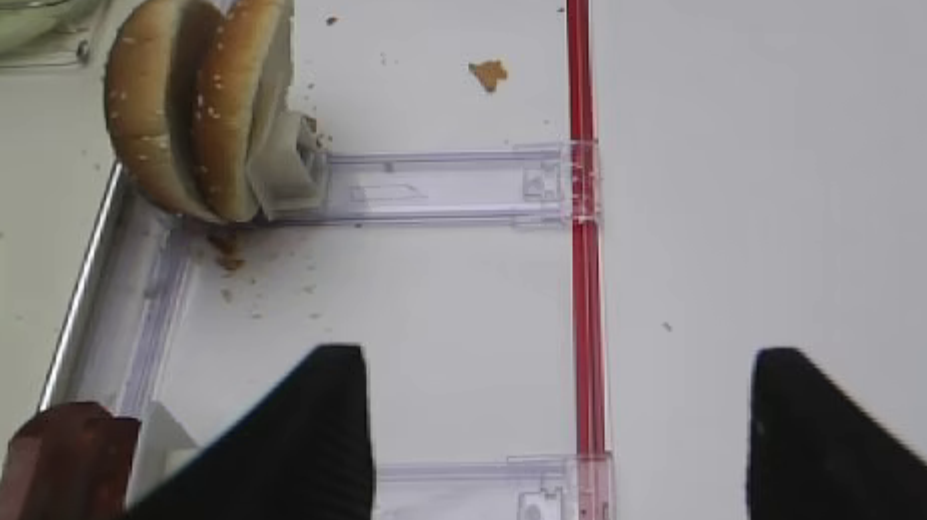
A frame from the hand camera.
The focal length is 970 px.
<question>In the approach direction, what's the distance between the fingertips and the red strip at column 589, row 347? Round it.</question>
<answer>Around 0.21 m to go.</answer>
<question>what is distance of the tray at column 21, row 147 to the camera
Round it.</question>
<answer>Close to 0.42 m.</answer>
<question>After going 0.74 m forward, am I still short of the crumb at column 491, row 73?</question>
<answer>No</answer>
<question>left shift needed to align gripper with the tray at column 21, row 147?</question>
<answer>Yes</answer>
<question>What lateral offset separates the crumb at column 491, row 73 from the gripper's fingertips? Round it.</question>
<answer>Best guess: 0.03 m left.</answer>
<question>Determine if the red strip at column 589, row 347 is positioned left of the end effector.</question>
<answer>No</answer>
